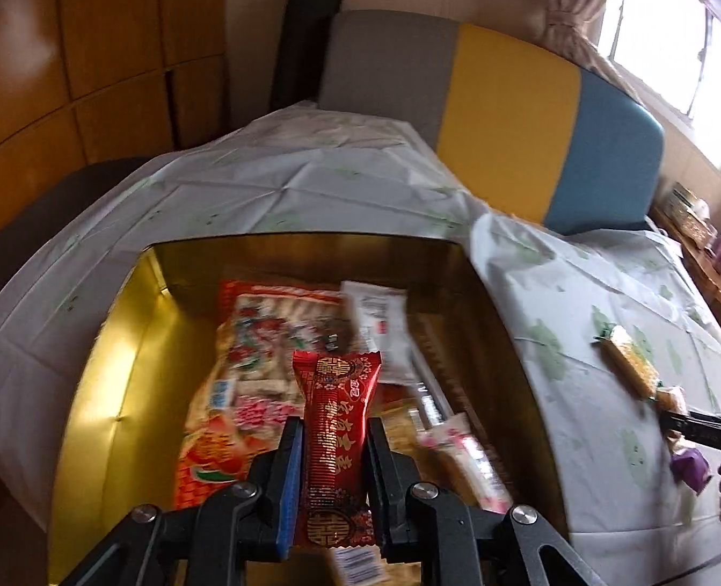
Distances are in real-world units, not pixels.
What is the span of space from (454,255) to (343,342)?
0.126 m

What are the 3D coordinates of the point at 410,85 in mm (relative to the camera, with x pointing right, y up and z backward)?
(154, 603, -811)

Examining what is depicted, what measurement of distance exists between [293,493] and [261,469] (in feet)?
0.042

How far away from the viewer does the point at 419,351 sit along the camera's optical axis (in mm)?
232

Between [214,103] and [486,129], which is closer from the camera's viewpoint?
[486,129]

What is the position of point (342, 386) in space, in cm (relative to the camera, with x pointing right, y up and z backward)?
(-0.6, -3.3, -11.3)

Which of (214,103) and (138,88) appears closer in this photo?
(138,88)

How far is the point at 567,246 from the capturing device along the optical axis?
439mm

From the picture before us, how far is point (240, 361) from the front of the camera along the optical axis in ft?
0.673

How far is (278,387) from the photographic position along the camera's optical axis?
7.88 inches

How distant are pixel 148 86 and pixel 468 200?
0.989 meters

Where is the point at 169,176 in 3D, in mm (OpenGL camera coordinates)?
(-300, 201, -448)

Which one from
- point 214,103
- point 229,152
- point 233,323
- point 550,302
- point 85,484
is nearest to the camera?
point 85,484

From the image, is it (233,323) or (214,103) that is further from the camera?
(214,103)

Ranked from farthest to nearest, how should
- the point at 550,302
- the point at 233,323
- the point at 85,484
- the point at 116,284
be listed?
the point at 550,302, the point at 116,284, the point at 233,323, the point at 85,484

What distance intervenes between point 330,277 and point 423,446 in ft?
0.562

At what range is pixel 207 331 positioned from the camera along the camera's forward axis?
0.801 feet

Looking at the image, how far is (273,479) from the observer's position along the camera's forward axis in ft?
0.235

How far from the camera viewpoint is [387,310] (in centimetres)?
24.7

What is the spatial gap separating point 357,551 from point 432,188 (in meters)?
0.478

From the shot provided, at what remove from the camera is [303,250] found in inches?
10.82

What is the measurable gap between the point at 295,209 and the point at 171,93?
92.3cm

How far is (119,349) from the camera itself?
19.2 cm
